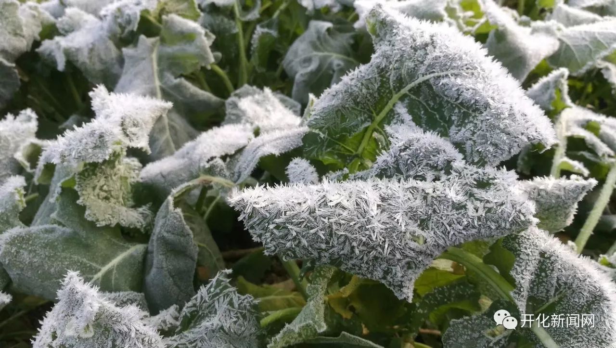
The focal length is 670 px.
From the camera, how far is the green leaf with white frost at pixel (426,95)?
Estimated at 325 millimeters.
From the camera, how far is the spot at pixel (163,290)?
Estimated at 375 millimeters.
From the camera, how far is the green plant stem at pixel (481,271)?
Estimated at 330 millimeters.
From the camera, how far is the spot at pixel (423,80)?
Estimated at 321 millimeters.
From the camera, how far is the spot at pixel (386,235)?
Estimated at 282 millimeters.
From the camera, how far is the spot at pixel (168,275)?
Estimated at 374 millimeters.
